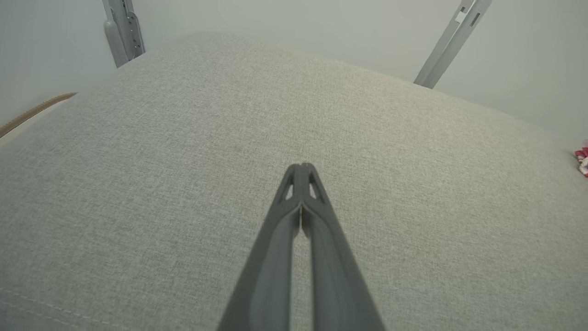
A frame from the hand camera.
Operator: Need depth of point <387, 238> from the camera. (Unit: cm) Round it. Leave out the unit.
Robot: 19
Operator: Do you think point <472, 293> or point <126, 83> is closer to the camera?
Robot: point <472, 293>
Operator: Need the closer of point <66, 299> and point <395, 264> to the camera.
Robot: point <66, 299>
Operator: How much distance separates the camera from point <235, 172>? (Unit: cm) Round it. Leave out the unit.
Robot: 20
Operator: Depth reading at point <472, 314>? (Unit: cm) Round it. Leave out the unit.
Robot: 17
